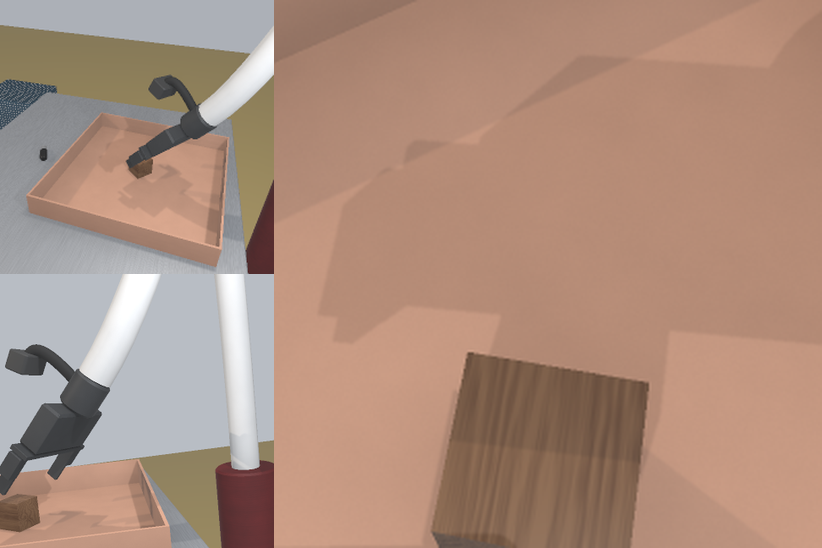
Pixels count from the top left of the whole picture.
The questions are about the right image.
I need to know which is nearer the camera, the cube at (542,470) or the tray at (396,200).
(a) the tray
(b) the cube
b
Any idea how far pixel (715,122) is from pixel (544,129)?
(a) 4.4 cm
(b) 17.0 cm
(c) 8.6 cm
a
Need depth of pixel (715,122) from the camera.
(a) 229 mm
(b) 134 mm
a
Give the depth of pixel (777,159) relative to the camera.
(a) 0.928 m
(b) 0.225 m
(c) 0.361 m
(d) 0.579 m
b
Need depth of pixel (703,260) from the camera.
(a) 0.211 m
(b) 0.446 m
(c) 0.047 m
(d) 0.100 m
a
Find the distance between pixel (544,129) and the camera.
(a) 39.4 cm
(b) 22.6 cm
b
